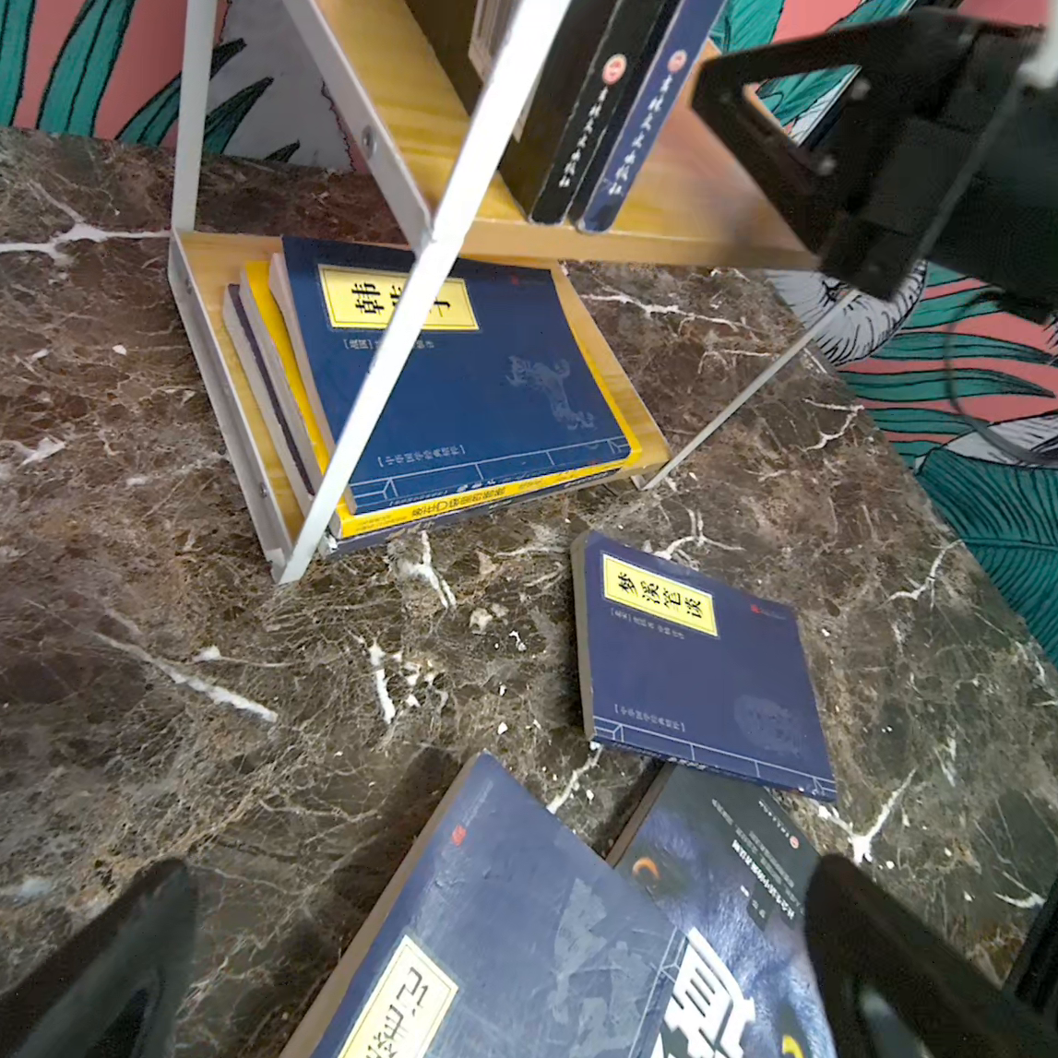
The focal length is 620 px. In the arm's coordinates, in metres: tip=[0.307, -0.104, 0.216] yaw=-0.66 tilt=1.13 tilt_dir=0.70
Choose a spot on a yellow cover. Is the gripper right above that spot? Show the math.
Yellow cover: pixel (358, 524)
Where the gripper would land: (279, 966)
Offset right in the image ≈ -0.004 m
Offset up in the image ≈ 0.157 m
Image right, in the arm's axes = (cos(yaw), sin(yaw)) = (cos(-0.66), sin(-0.66)) = (0.790, -0.613)
Image up, in the arm's axes = (-sin(yaw), cos(yaw)) = (0.613, 0.790)
Move = offset right · image right + offset up · image up = -0.004 · (0.790, -0.613) + 0.157 · (0.613, 0.790) = (0.093, 0.126) m
Target = tip + move = (0.307, -0.104) + (0.093, 0.126) = (0.400, 0.022) m
Distance to move = √(0.093² + 0.126²) = 0.157 m
Lined up (within 0.02 m)? 0.157 ≥ 0.02, so no
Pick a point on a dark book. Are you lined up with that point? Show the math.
Dark book: pixel (714, 850)
Where the gripper would land: (279, 966)
Offset right in the image ≈ 0.215 m
Offset up in the image ≈ 0.051 m
Image right, in the arm's axes = (cos(yaw), sin(yaw)) = (cos(-0.66), sin(-0.66)) = (0.790, -0.613)
Image up, in the arm's axes = (-sin(yaw), cos(yaw)) = (0.613, 0.790)
Move = offset right · image right + offset up · image up = 0.215 · (0.790, -0.613) + 0.051 · (0.613, 0.790) = (0.201, -0.092) m
Target = tip + move = (0.307, -0.104) + (0.201, -0.092) = (0.508, -0.196) m
Distance to move = √(0.201² + (-0.092)²) = 0.221 m
Lined up (within 0.02 m)? 0.221 ≥ 0.02, so no
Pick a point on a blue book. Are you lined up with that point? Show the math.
Blue book: pixel (499, 412)
Where the gripper would land: (279, 966)
Offset right in the image ≈ 0.060 m
Offset up in the image ≈ 0.236 m
Image right, in the arm's axes = (cos(yaw), sin(yaw)) = (cos(-0.66), sin(-0.66)) = (0.790, -0.613)
Image up, in the arm's axes = (-sin(yaw), cos(yaw)) = (0.613, 0.790)
Move = offset right · image right + offset up · image up = 0.060 · (0.790, -0.613) + 0.236 · (0.613, 0.790) = (0.192, 0.150) m
Target = tip + move = (0.307, -0.104) + (0.192, 0.150) = (0.499, 0.046) m
Distance to move = √(0.192² + 0.150²) = 0.244 m
Lined up (within 0.02 m)? 0.244 ≥ 0.02, so no
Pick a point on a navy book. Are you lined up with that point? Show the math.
Navy book: pixel (690, 651)
Where the gripper would land: (279, 966)
Offset right in the image ≈ 0.219 m
Offset up in the image ≈ 0.158 m
Image right, in the arm's axes = (cos(yaw), sin(yaw)) = (cos(-0.66), sin(-0.66)) = (0.790, -0.613)
Image up, in the arm's axes = (-sin(yaw), cos(yaw)) = (0.613, 0.790)
Move = offset right · image right + offset up · image up = 0.219 · (0.790, -0.613) + 0.158 · (0.613, 0.790) = (0.270, -0.009) m
Target = tip + move = (0.307, -0.104) + (0.270, -0.009) = (0.577, -0.113) m
Distance to move = √(0.270² + (-0.009)²) = 0.270 m
Lined up (within 0.02 m)? 0.270 ≥ 0.02, so no
